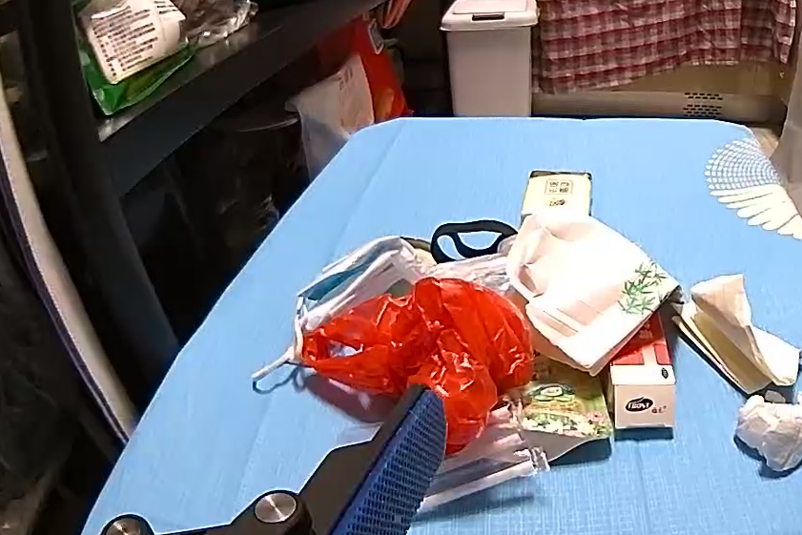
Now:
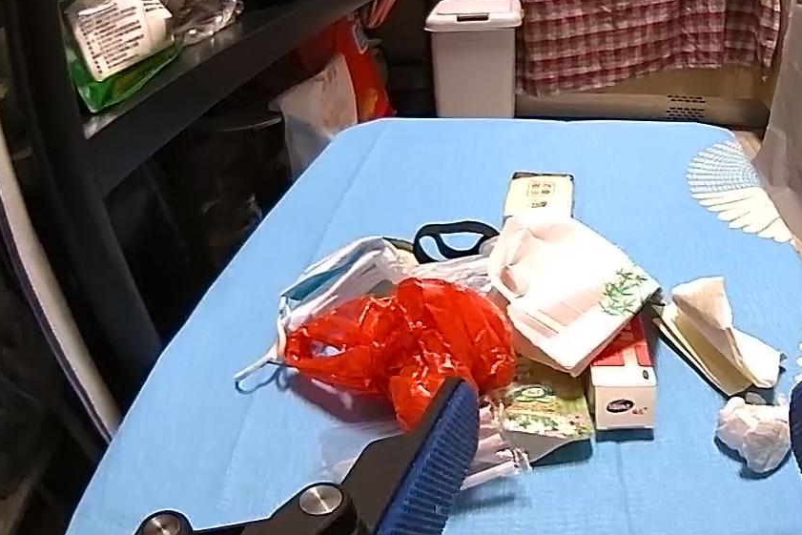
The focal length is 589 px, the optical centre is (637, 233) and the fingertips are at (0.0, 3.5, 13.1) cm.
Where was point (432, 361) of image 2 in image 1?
[450, 360]
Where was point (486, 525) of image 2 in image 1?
[506, 525]
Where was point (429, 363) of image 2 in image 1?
[447, 363]
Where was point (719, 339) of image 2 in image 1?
[739, 336]
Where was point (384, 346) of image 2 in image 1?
[402, 346]
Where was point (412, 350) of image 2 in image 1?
[430, 349]
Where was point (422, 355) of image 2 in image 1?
[440, 354]
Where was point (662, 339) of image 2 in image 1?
[681, 337]
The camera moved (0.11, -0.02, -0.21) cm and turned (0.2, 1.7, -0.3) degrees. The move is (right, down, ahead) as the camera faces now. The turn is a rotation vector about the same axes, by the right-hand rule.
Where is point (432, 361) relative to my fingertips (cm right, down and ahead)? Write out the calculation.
Match in image 1: (450, 360)
Lens distortion: small
Corrected for the turn = (450, 360) rotated by (-0.2, -1.7, 0.3) degrees = (430, 362)
Parallax in x = 430 - 432 = -2 px, too small to triangulate
Estimated depth ~ 25.4 cm
Right of the camera ~ -9.4 cm
Down from the camera ~ 5.9 cm
From the fingertips = (right, down, depth) - fingertips = (-9.4, 5.9, 25.4) - (0.0, 3.5, 13.1) = (-9.4, 2.4, 12.3) cm
If I closed now, would that point be between the fingertips? no
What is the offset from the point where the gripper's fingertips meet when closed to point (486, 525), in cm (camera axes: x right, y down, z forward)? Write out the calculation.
Match in image 1: (506, 525)
Lens distortion: too large to triangulate
Estimated depth ~ 24.9 cm
Right of the camera ~ -7.2 cm
Down from the camera ~ 13.9 cm
From the fingertips = (right, down, depth) - fingertips = (-7.2, 13.9, 24.9) - (0.0, 3.5, 13.1) = (-7.2, 10.4, 11.8) cm
If I closed now, would that point be between the fingertips? no
